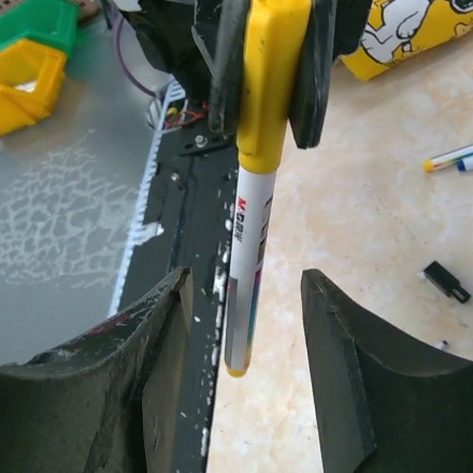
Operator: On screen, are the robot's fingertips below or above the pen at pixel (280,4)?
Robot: below
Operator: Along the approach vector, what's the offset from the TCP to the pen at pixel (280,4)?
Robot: ~5 mm
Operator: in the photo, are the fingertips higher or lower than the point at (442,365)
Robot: higher
